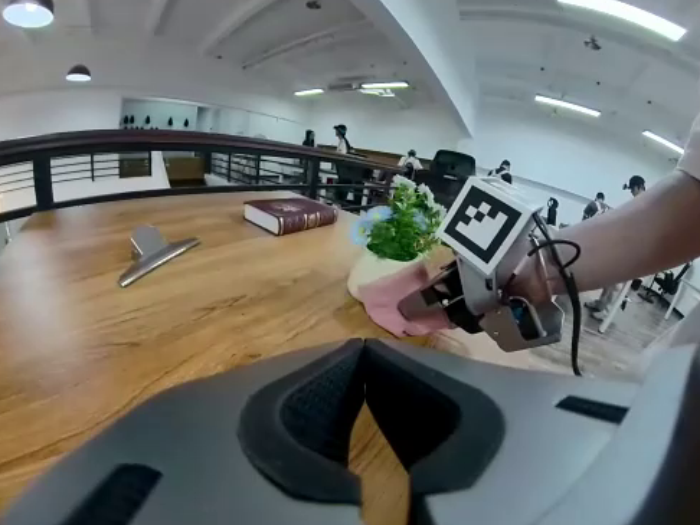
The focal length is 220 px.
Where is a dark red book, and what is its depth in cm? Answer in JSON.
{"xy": [291, 216], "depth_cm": 50.0}
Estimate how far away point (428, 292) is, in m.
0.24
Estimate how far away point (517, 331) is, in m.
0.16
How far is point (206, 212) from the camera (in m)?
0.53
